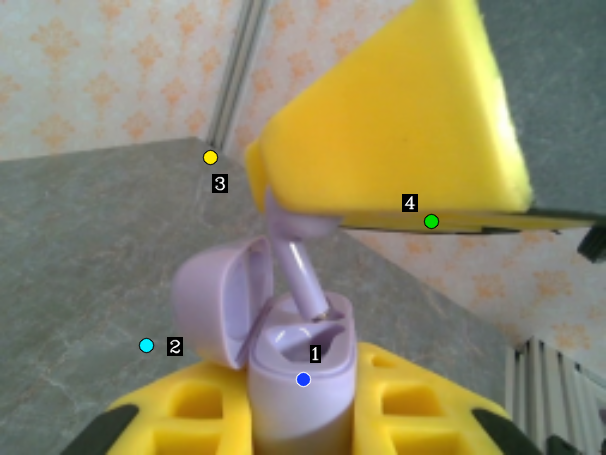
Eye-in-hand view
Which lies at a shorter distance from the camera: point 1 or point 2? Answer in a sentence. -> Comparing point 1 with point 2, the nearer to the camera is point 1.
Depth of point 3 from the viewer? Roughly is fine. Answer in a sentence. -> Point 3 lies at roughly 0.74 metres from the camera.
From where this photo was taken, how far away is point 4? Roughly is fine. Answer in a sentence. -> Looking through the camera, point 4 is about 0.07 metres away.
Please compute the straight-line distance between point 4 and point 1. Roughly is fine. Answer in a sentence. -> The distance from point 4 to point 1 is 0.04 metres.
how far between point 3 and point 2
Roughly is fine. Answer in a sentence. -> Taking depth into account, point 3 and point 2 are 0.46 metres apart.
